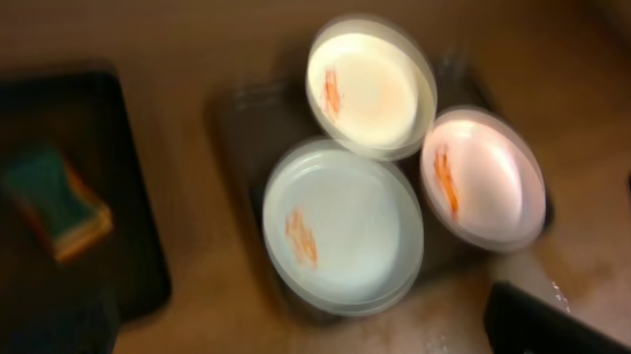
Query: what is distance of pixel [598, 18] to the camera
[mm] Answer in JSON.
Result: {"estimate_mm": 806}
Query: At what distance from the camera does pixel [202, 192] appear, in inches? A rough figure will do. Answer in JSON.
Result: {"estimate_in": 16}
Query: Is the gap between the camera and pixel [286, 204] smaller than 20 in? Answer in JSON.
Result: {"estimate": true}
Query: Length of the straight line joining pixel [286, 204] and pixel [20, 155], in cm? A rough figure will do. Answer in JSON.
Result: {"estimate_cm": 28}
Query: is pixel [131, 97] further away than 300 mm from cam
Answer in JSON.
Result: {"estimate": true}
